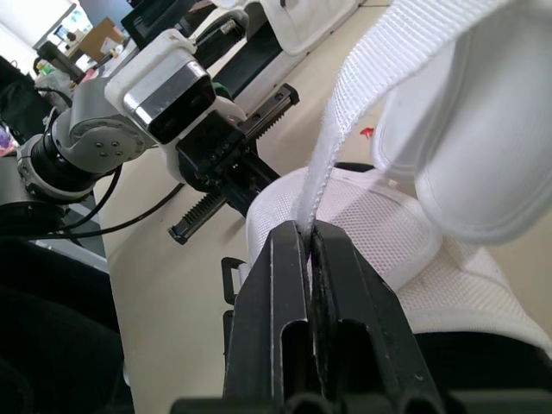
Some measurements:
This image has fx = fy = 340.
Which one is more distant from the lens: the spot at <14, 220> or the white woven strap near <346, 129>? the spot at <14, 220>
